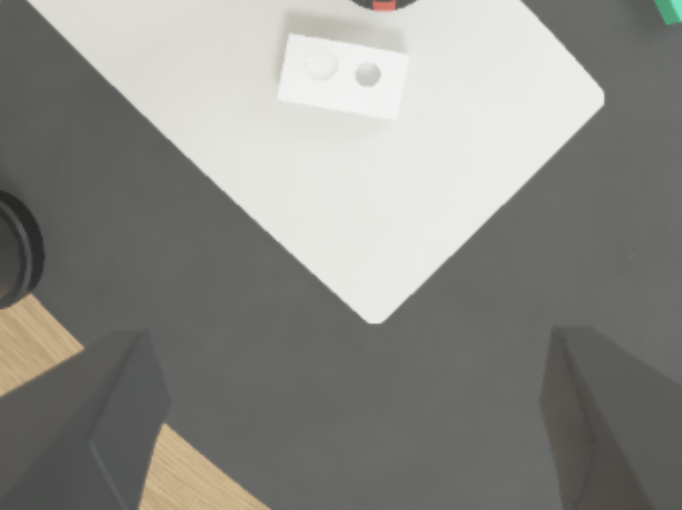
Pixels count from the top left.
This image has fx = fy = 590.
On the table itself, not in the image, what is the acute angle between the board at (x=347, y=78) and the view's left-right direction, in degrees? 10
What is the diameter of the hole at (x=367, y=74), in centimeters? 1.6
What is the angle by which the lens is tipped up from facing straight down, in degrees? 15
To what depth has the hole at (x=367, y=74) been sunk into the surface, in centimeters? 1.1
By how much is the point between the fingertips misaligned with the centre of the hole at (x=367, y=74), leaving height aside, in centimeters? 6.1
